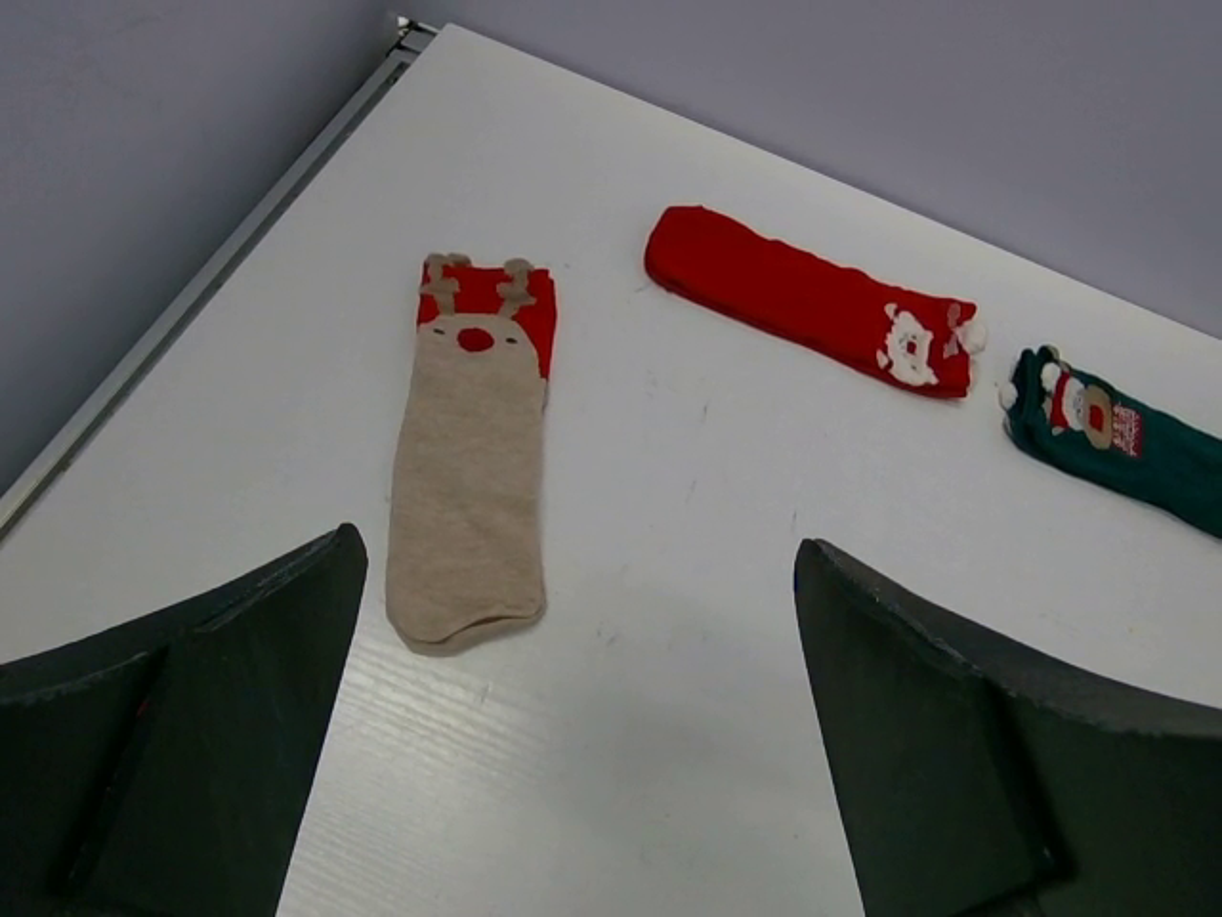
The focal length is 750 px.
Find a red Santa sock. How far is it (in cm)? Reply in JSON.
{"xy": [812, 302], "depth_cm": 51.7}
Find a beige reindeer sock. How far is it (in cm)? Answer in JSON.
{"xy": [472, 478], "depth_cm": 40.4}
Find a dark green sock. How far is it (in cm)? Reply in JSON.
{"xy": [1127, 444], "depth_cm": 51.5}
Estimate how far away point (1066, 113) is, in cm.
51.3
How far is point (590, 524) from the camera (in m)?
0.420
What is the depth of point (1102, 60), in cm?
48.0
